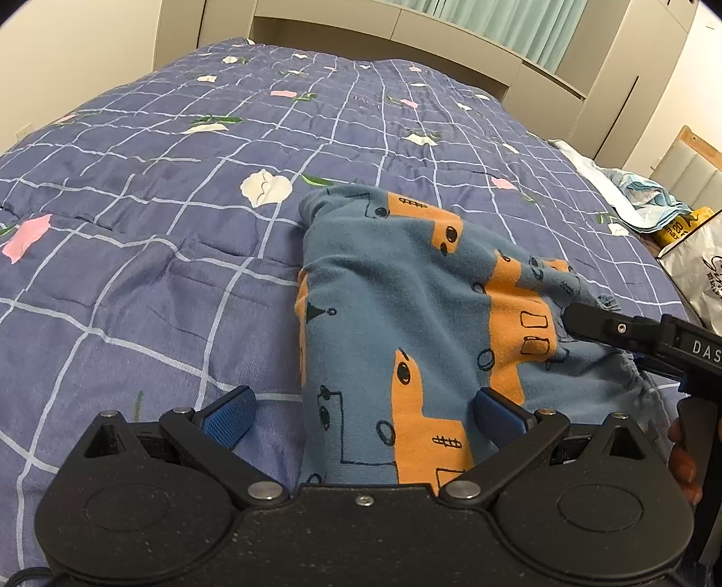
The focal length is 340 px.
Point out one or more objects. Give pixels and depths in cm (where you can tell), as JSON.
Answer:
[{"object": "white bag", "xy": [695, 267]}, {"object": "purple checked quilt", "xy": [158, 280], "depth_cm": 16.2}, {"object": "beige headboard shelf", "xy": [384, 32], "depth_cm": 120.2}, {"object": "blue pants", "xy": [406, 289], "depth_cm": 14.9}]

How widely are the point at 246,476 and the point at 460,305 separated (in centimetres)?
12.1

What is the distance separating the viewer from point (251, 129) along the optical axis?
31.6cm

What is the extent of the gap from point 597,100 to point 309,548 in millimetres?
2249

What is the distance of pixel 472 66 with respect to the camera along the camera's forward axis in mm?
1312

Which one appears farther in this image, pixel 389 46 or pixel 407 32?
pixel 389 46

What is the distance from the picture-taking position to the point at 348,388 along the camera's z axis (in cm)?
11.5

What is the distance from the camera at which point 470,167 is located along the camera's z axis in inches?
15.21

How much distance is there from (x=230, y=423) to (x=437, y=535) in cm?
8.8

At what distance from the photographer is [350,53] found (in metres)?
1.374

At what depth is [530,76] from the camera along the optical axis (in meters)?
1.304

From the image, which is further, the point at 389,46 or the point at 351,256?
the point at 389,46

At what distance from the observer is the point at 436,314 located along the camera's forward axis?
15.2 centimetres

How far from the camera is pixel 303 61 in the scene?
72.5 centimetres

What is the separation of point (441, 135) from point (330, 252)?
0.424 m

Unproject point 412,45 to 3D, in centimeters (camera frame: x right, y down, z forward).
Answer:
(22.5, -129.5, 125.2)

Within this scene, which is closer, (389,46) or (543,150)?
(543,150)

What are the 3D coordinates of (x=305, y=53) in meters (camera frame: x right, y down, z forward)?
(-0.193, -0.825, 0.834)
